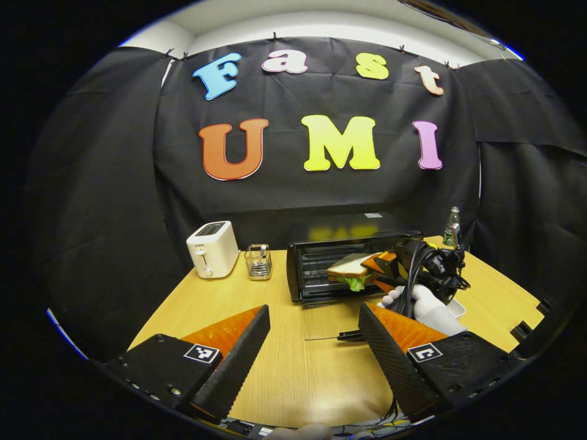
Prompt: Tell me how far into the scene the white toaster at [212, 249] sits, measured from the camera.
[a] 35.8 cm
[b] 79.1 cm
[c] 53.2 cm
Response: c

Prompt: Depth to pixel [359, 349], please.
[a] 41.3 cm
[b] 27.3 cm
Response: b

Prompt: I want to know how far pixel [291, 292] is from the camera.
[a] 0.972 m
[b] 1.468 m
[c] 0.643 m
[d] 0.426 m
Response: d

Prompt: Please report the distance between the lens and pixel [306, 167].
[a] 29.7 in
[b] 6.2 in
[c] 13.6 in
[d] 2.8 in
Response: a

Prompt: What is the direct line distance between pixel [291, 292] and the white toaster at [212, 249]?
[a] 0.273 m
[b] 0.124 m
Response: a

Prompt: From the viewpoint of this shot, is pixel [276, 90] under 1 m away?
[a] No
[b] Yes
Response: b

